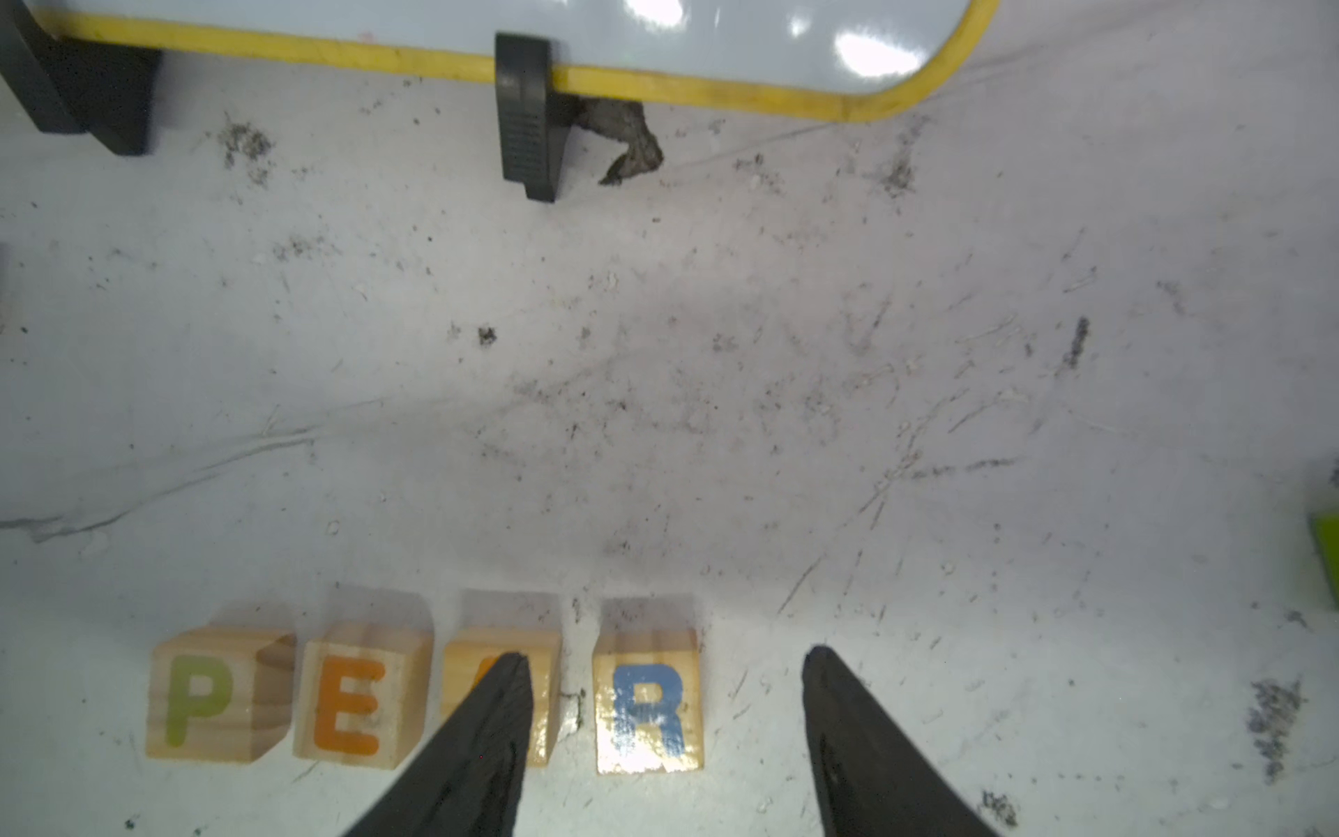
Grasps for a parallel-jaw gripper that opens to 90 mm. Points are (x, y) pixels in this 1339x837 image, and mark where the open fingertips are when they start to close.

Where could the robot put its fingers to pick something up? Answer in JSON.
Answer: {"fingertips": [[642, 830], [654, 561]]}

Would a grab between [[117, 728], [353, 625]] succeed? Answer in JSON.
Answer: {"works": false, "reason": "blocked"}

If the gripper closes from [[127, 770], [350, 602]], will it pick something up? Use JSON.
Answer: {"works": false, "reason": "blocked"}

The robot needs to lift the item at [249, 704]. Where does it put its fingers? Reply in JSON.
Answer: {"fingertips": [[234, 591], [235, 776]]}

